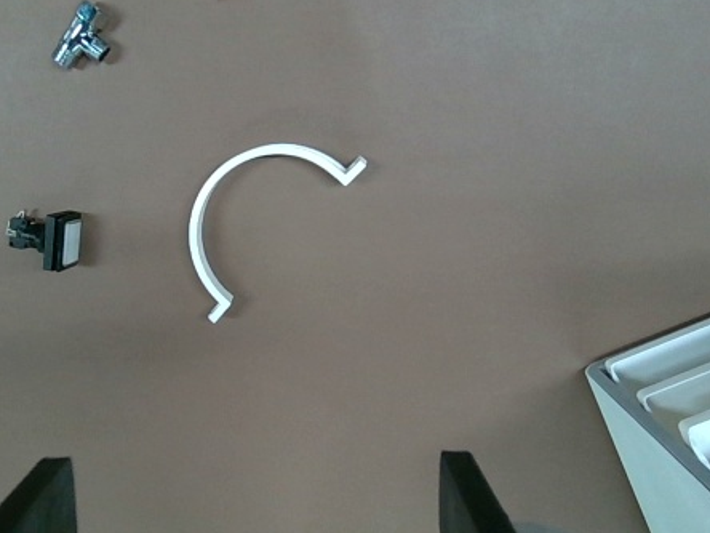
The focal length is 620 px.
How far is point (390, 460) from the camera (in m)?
0.603
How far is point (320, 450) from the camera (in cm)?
60.2
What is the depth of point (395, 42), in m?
0.526
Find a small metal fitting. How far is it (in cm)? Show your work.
Position in the image: (79, 40)
Opposite edges: (67, 30), (107, 52)
Apparent span = √((107 - 67)² + (52 - 30)²) = 46 px
Actual span ≈ 3.8 cm
Distance = focal length · actual span / apparent span = 620 · 3.8 / 46 = 51.2 cm
